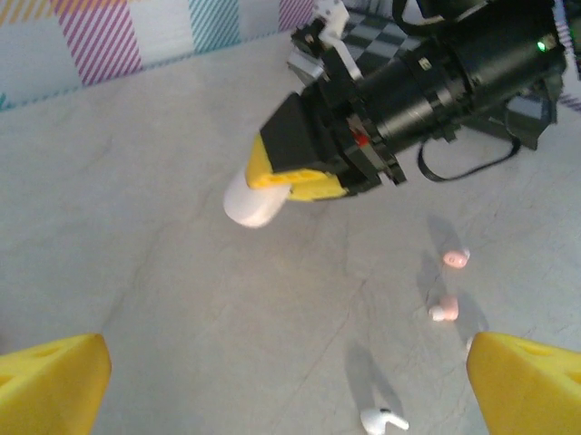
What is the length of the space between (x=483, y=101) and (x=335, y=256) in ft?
0.554

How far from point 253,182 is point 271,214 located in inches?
1.38

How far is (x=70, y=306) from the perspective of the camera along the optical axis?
0.888 feet

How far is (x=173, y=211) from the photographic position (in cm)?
33.9

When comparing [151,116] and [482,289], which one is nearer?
[482,289]

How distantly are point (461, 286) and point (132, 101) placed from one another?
432 millimetres

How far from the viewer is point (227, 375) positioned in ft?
0.814

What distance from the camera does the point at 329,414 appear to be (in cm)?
23.7

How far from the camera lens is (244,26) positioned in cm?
59.6

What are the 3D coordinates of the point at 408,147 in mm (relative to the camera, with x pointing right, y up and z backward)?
(80, 46, -231)

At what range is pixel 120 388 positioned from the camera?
0.237 metres

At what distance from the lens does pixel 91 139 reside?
39.8 centimetres

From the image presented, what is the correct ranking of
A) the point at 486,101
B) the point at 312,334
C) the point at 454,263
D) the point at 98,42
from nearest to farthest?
the point at 486,101, the point at 312,334, the point at 454,263, the point at 98,42

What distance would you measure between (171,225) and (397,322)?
8.43 inches

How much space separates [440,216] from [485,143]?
0.532 ft

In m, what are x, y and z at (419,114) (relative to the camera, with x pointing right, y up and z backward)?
(0.080, 0.062, -0.212)

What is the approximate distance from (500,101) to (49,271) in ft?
1.148

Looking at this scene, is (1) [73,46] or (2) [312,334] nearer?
(2) [312,334]

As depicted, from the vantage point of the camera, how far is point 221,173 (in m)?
0.378

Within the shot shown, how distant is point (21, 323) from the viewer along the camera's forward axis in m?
0.260

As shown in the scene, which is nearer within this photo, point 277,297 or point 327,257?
point 277,297

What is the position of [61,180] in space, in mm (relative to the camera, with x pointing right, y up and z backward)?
(-224, 38, -353)

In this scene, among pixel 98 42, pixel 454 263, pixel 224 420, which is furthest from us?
pixel 98 42
